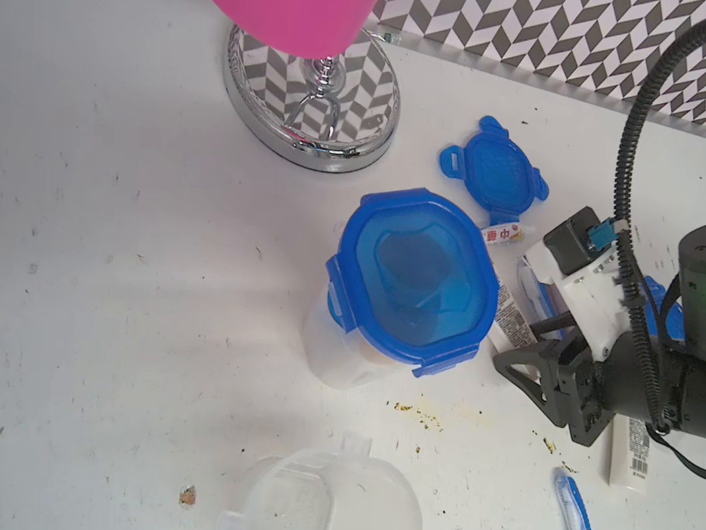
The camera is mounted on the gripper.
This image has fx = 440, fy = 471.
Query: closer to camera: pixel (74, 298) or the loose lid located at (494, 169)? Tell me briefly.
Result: It looks like pixel (74, 298) is nearer.
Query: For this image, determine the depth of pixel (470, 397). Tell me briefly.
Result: Depth: 366 mm.
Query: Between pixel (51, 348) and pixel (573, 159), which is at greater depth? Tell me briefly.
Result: Pixel (573, 159), by depth.
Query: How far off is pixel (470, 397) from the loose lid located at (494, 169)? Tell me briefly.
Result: Estimated: 219 mm.
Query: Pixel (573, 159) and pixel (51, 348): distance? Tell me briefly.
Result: About 522 mm, straight-line.
